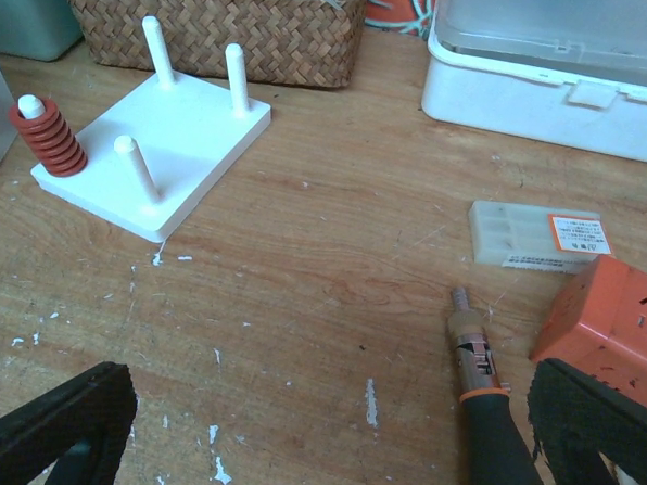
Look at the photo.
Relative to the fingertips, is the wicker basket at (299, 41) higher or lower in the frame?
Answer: higher
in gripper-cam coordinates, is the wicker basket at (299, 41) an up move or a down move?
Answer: up
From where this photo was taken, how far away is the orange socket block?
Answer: 8.6 in
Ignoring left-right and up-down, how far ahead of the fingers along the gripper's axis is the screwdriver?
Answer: 2.5 in
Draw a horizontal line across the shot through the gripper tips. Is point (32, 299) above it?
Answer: yes
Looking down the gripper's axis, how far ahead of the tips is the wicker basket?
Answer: 13.0 in
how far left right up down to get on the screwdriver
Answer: 3.3 in right and 4.7 in down
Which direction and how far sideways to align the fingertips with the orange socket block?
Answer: 5.7 in right
